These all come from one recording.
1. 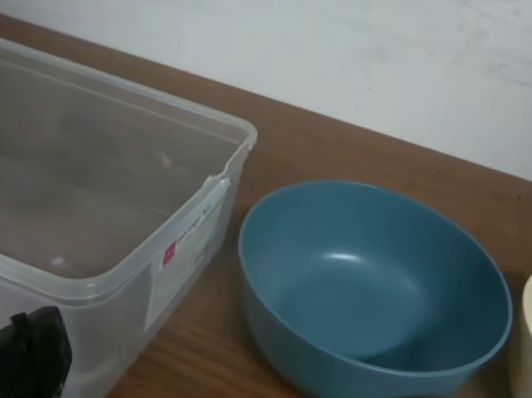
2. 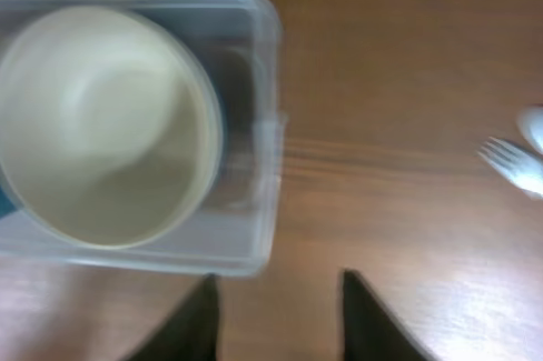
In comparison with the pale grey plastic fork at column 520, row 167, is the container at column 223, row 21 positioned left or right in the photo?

left

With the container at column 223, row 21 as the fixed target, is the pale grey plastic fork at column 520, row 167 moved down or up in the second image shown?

up

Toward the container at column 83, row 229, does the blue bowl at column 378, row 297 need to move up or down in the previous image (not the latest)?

up

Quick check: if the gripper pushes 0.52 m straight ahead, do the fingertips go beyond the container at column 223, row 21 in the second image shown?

yes

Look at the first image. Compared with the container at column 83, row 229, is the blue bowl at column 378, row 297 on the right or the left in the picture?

right

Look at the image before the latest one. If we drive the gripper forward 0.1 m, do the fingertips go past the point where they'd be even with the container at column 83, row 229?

no

